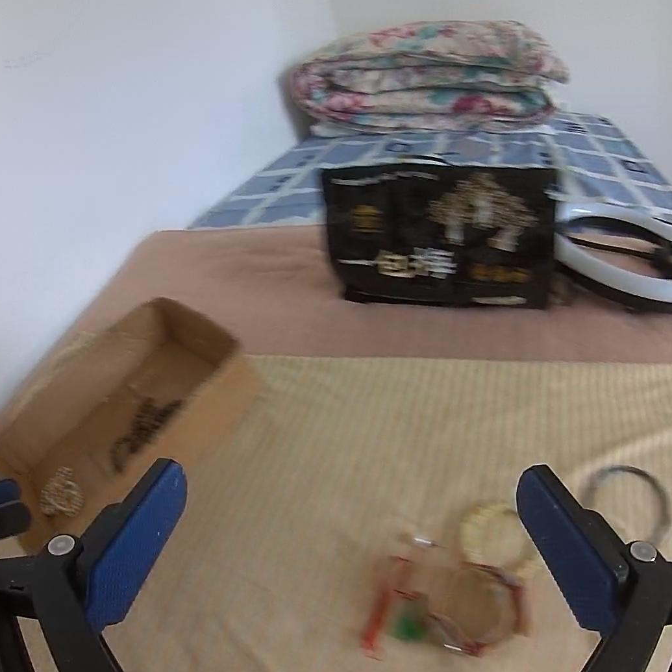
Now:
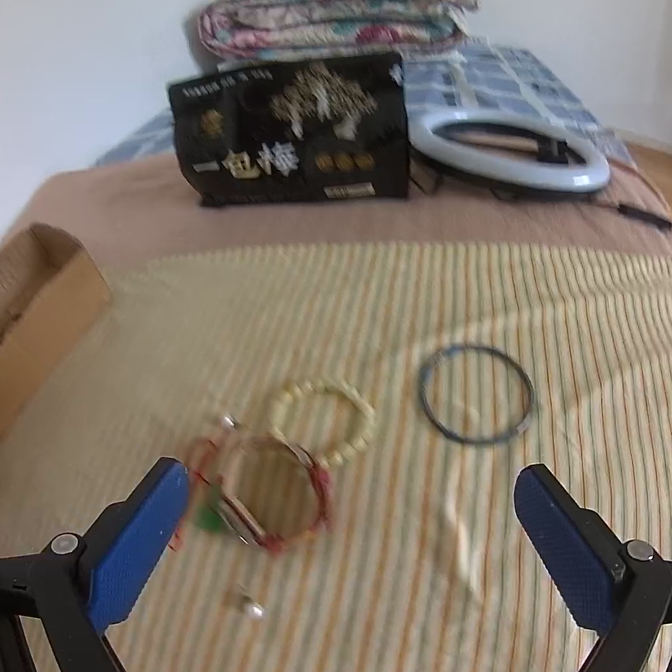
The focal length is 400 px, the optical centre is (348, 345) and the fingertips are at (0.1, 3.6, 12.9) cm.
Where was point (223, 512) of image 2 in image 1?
[429, 626]
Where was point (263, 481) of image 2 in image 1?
[460, 595]
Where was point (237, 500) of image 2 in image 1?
[442, 614]
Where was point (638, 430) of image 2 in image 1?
out of view
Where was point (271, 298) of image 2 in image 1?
[444, 415]
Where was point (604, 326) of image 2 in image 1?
out of view
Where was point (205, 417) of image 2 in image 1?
[394, 535]
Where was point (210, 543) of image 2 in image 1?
[409, 651]
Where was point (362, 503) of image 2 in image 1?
[545, 611]
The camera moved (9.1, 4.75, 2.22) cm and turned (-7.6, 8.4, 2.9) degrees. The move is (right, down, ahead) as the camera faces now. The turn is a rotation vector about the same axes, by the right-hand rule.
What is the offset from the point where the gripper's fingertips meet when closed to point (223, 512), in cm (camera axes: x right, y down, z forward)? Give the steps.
Match in image 1: (429, 626)
Lens distortion: too large to triangulate
Depth: about 18.4 cm
Right of the camera: about -6.3 cm
Down from the camera: about 8.5 cm
From the fingertips = (right, down, depth) - fingertips = (-6.3, 8.5, 18.4) - (0.1, 3.6, 12.9) = (-6.4, 4.9, 5.5) cm
Between the fingers? no
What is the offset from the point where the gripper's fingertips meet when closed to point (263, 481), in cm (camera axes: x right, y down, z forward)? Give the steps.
Match in image 1: (460, 595)
Lens distortion: too large to triangulate
Depth: about 21.3 cm
Right of the camera: about -4.8 cm
Down from the camera: about 7.7 cm
From the fingertips = (right, down, depth) - fingertips = (-4.8, 7.7, 21.3) - (0.1, 3.6, 12.9) = (-4.9, 4.1, 8.4) cm
Between the fingers? no
